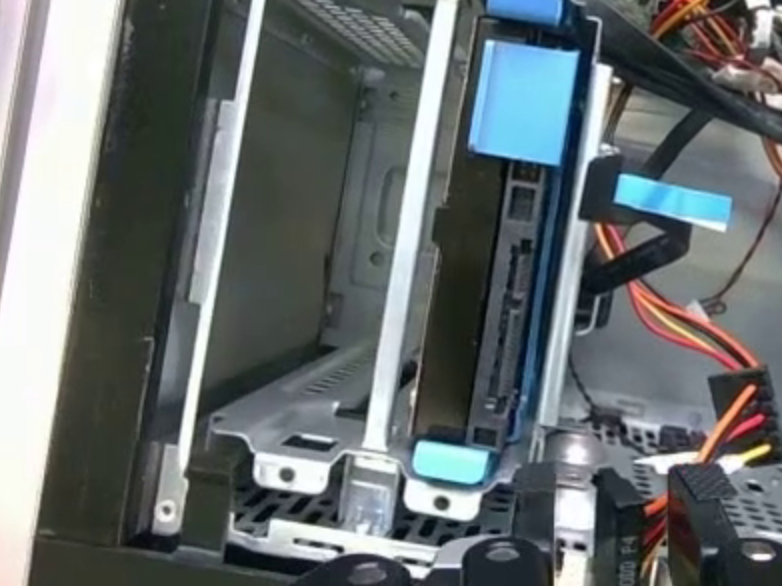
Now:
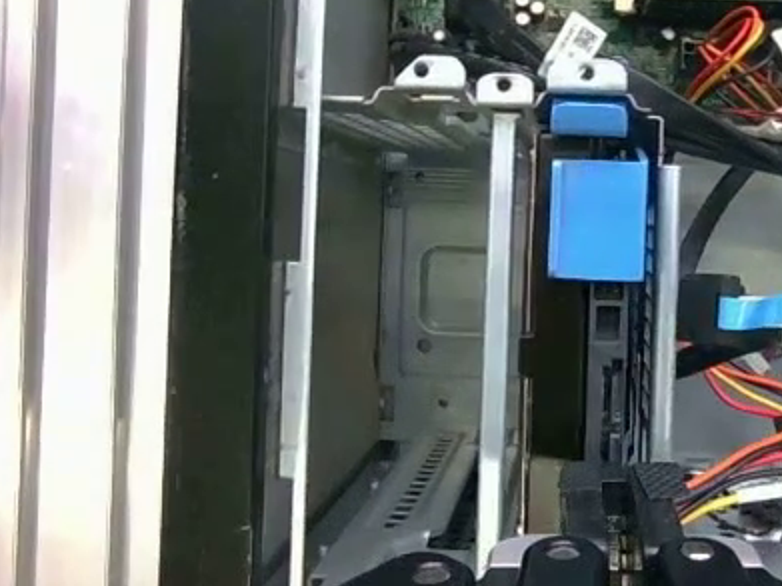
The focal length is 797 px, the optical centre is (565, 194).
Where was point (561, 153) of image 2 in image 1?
[496, 36]
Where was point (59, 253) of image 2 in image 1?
[40, 127]
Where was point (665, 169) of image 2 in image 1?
[597, 67]
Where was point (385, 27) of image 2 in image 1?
out of view
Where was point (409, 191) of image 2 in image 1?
[381, 108]
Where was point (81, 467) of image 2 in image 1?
[35, 335]
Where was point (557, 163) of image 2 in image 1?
[489, 42]
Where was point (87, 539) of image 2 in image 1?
[32, 405]
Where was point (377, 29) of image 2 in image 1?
out of view
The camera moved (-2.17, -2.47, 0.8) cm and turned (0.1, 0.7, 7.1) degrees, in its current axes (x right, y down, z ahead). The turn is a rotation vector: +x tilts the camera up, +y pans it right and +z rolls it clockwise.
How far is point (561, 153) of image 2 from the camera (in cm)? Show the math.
Same point in image 1: (496, 36)
Lens distortion: small
With the camera's turn undone = (496, 36) rotated by (-0.1, -0.7, -7.1) degrees = (467, 48)
Parallax in y = 48 - 153 = -105 px
Pixels from centre = 48 - 194 = -146 px
Depth = (focal length · move down - pixels from centre · move ahead) / parallax = (797 · (-2.47) - (-146) · 0.8) / (-105) = (-1968.59 - (-116.8)) / (-105) = -1851.79 / (-105) = 17.6 cm
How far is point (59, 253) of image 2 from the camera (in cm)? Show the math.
Same point in image 1: (40, 127)
Lens distortion: small
With the camera's turn undone = (40, 127) rotated by (-0.1, -0.7, -7.1) degrees = (22, 194)
Parallax in y = 194 - 253 = -59 px
Pixels from centre = 194 - 194 = 0 px
Depth = (focal length · move down - pixels from centre · move ahead) / parallax = (797 · (-2.47) - 0 · 0.8) / (-59) = (-1968.59 - 0) / (-59) = -1968.59 / (-59) = 33.4 cm
